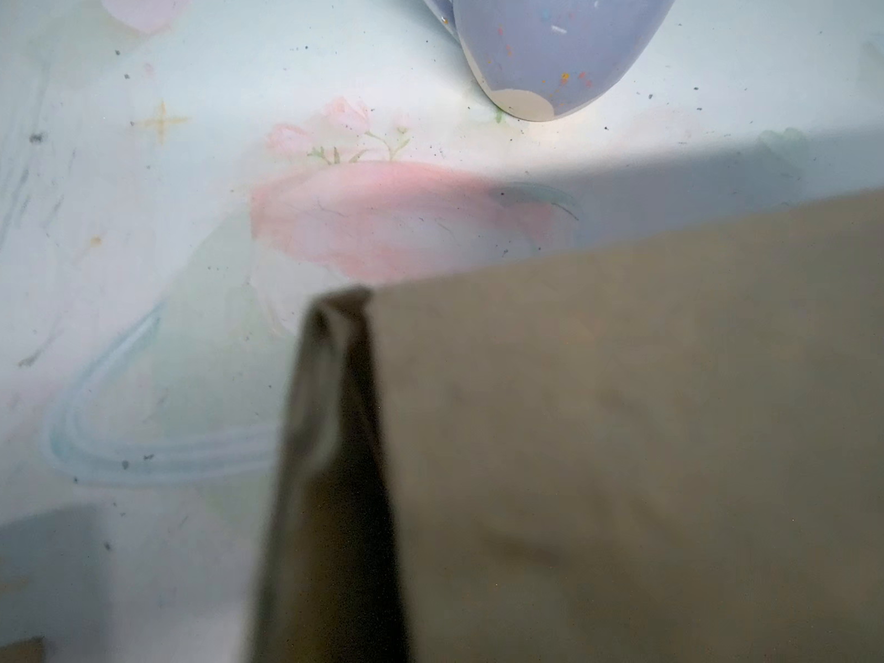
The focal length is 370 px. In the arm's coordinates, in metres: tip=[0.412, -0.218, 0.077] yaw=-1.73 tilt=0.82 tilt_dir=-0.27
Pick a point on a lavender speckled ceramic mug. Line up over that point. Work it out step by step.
Lavender speckled ceramic mug: pixel (550, 51)
Going straight down, the gripper lands at: (433, 549)
Gap right in the image ≈ 0.049 m
Gap up in the image ≈ 0.206 m
Image right, in the arm's axes = (cos(yaw), sin(yaw)) = (cos(-1.73), sin(-1.73)) = (-0.159, -0.987)
Image up, in the arm's axes = (-sin(yaw), cos(yaw)) = (0.987, -0.159)
Move = gap right * image right + gap up * image up = 0.049 * (-0.159, -0.987) + 0.206 * (0.987, -0.159) = (0.196, -0.081) m
Goal = tip + move = (0.412, -0.218) + (0.196, -0.081) = (0.608, -0.299) m
Distance to move = sqrt(0.196^2 + (-0.081)^2) = 0.212 m
Lined up before the move (within 0.02 m)? 0.212 >= 0.02, so no
